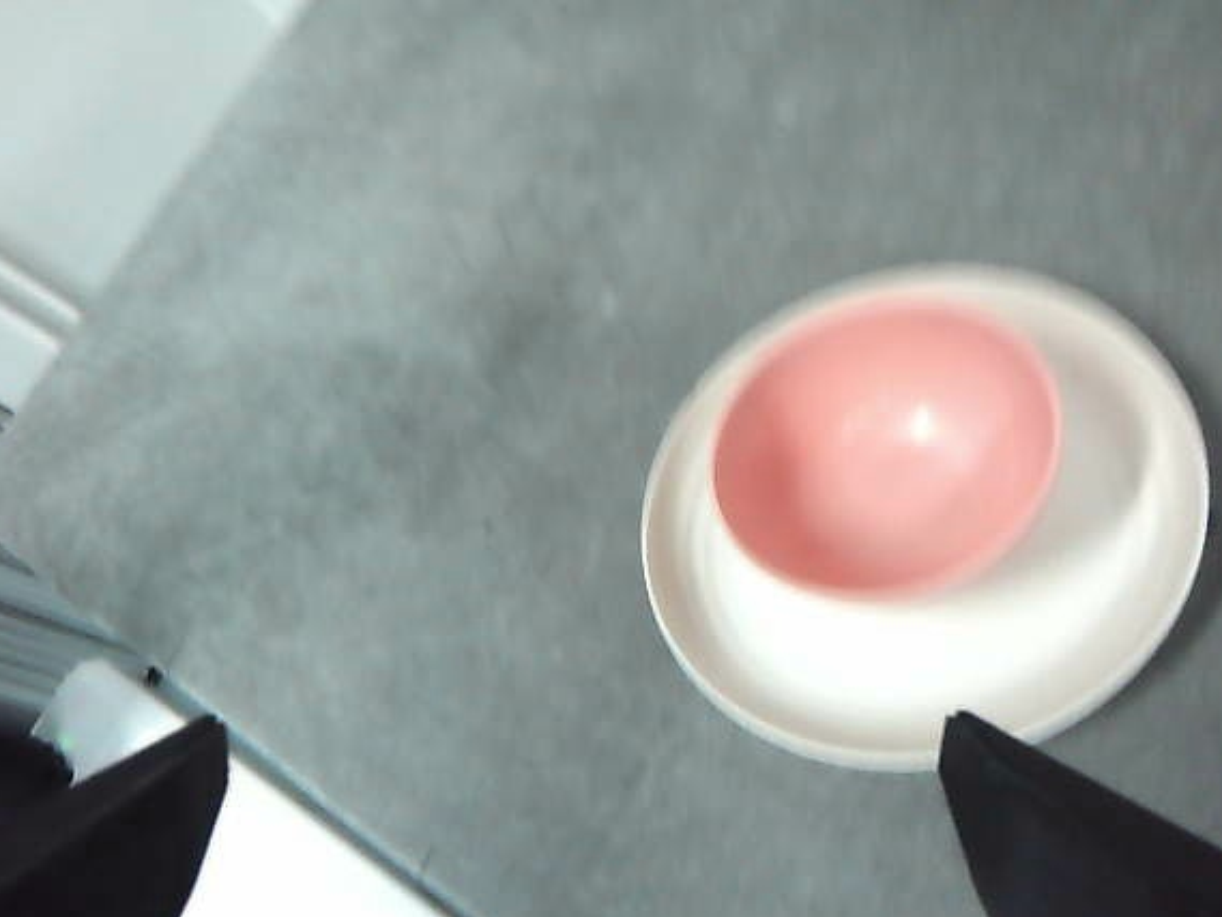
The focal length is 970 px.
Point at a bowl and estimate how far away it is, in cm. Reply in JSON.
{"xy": [885, 439], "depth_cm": 40.1}
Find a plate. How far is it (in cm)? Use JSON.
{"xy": [913, 671], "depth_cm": 35.3}
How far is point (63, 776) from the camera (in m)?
0.551
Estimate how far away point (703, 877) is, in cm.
36.4
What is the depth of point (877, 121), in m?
0.472
